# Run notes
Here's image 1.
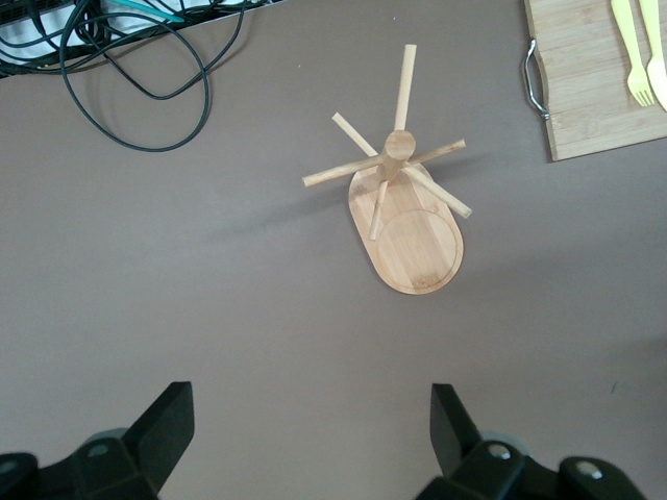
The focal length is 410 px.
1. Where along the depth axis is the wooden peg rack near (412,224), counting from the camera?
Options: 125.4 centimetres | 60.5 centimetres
60.5 centimetres
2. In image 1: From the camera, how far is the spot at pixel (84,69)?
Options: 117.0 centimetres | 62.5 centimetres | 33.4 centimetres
62.5 centimetres
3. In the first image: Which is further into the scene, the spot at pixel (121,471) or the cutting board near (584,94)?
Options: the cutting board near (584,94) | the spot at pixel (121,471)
the cutting board near (584,94)
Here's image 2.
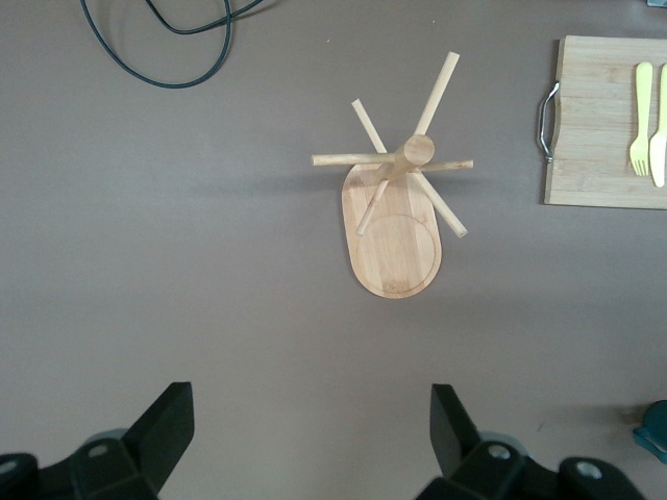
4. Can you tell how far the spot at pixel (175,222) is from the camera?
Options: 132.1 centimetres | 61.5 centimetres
61.5 centimetres
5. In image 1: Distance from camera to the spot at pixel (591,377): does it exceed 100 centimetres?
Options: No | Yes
No
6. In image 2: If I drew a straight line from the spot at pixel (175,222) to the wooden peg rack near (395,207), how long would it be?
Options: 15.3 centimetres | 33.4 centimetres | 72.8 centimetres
33.4 centimetres
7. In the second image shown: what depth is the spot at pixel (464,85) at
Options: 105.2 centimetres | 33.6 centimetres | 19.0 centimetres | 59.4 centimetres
59.4 centimetres
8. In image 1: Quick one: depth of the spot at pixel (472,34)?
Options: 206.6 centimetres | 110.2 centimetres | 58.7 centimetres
58.7 centimetres
